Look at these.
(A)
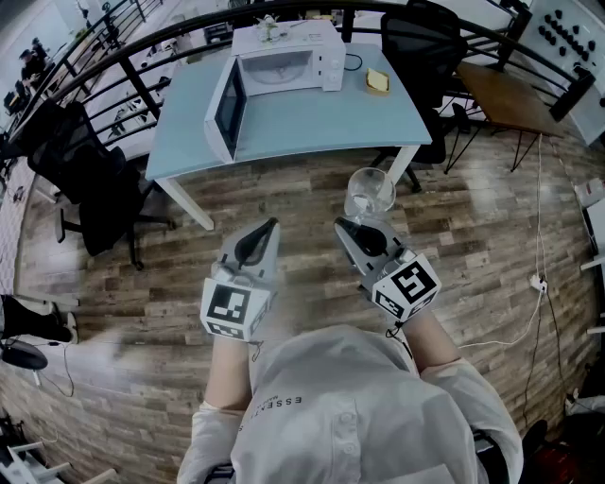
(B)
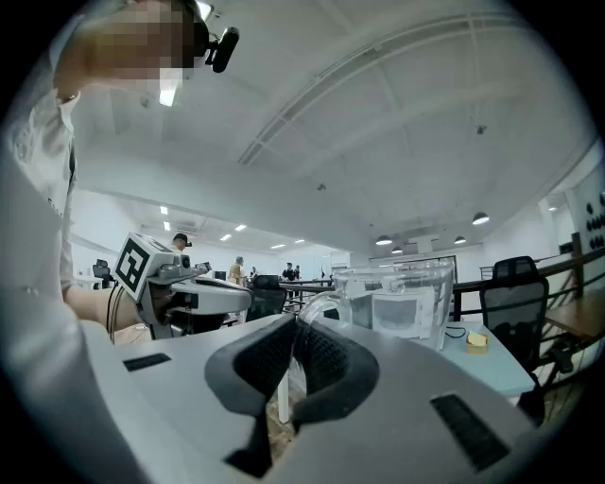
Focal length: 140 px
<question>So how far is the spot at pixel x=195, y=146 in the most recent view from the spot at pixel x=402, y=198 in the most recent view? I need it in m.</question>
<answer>As the crow flies, the spot at pixel x=195, y=146 in the most recent view to the spot at pixel x=402, y=198 in the most recent view is 5.68 meters.</answer>
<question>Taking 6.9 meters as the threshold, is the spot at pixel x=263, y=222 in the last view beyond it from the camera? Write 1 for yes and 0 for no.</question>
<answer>0</answer>
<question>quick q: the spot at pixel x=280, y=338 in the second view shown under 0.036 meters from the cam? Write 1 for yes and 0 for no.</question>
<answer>0</answer>
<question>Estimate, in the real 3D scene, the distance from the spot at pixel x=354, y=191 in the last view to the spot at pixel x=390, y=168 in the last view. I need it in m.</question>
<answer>The segment joining the spot at pixel x=354, y=191 in the last view and the spot at pixel x=390, y=168 in the last view has a length of 1.17 meters.</answer>
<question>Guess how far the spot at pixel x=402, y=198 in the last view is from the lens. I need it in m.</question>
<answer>Looking through the camera, the spot at pixel x=402, y=198 in the last view is about 3.98 meters away.</answer>
